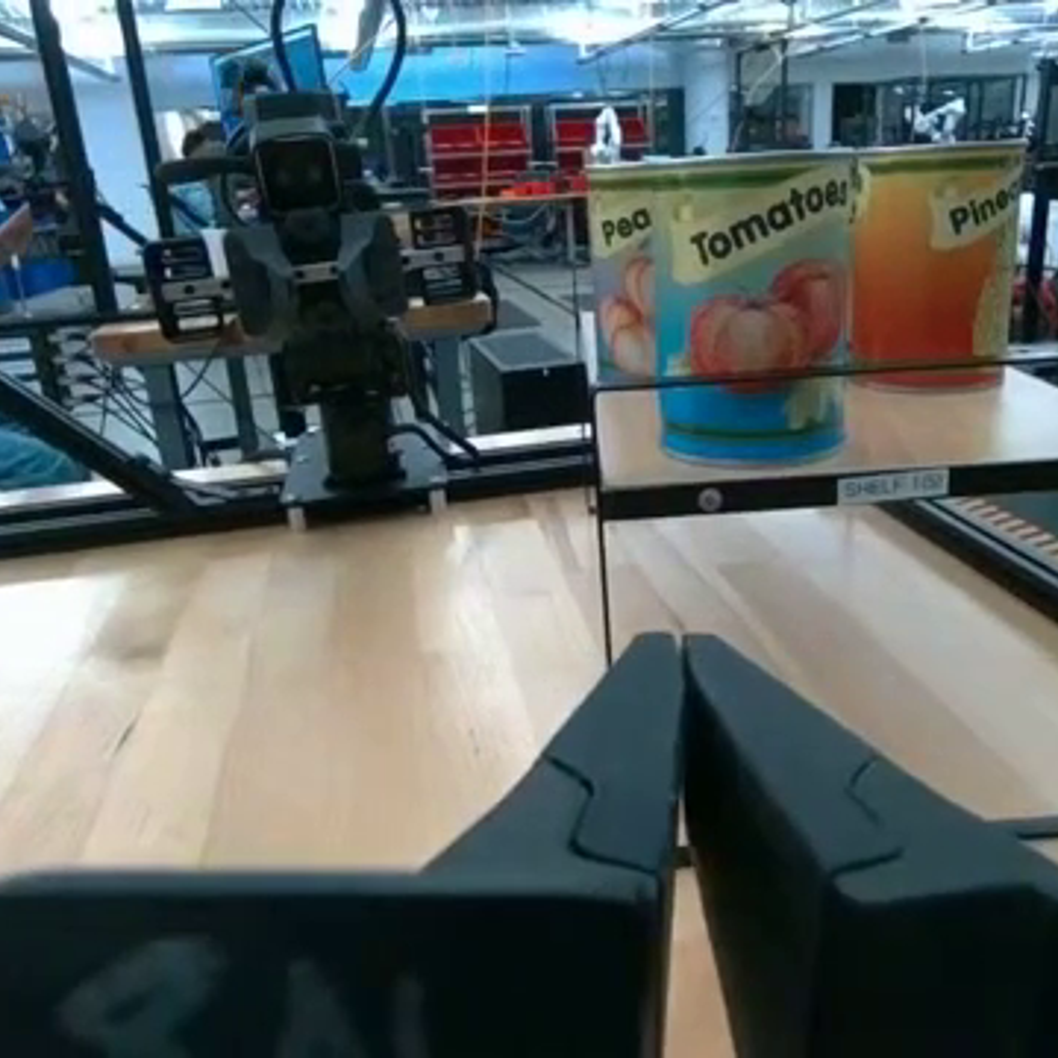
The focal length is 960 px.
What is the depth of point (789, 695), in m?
0.089
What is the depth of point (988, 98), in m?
3.652
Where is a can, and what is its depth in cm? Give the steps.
Position in the image: (938, 210)
Opposite edges: (937, 145), (937, 360)
Apparent size = 360 − 145 = 215 px
Actual size ≈ 8.5 cm
Distance from the camera = focal length × actual size / apparent size = 960 × 8.5 / 215 = 38.0 cm
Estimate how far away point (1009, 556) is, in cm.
56.9
